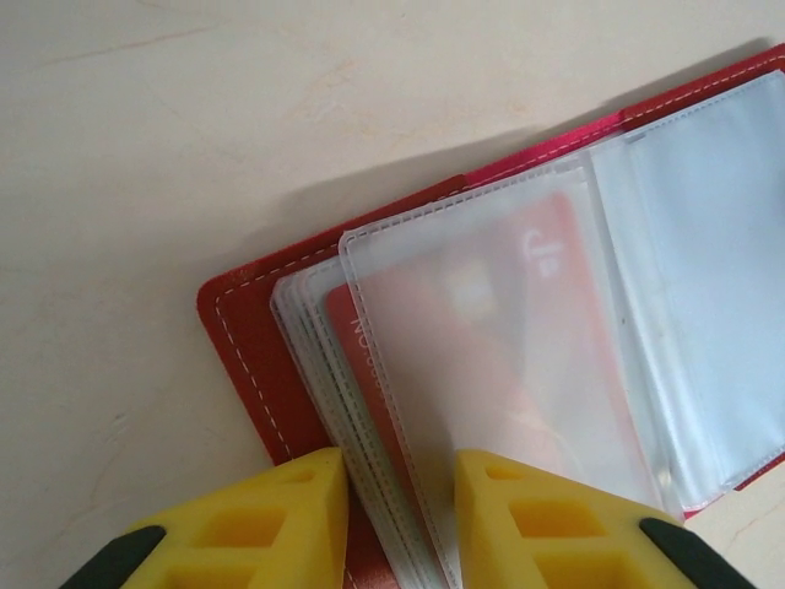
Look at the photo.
My fingers vs the red card at column 546, row 252: how far apart, left to right?
Answer: 32 millimeters to the right.
Does the TCP fall short of the red card at column 546, row 252 after 10 millimeters along its heading? Write 1 for yes and 0 for no.
Answer: 1
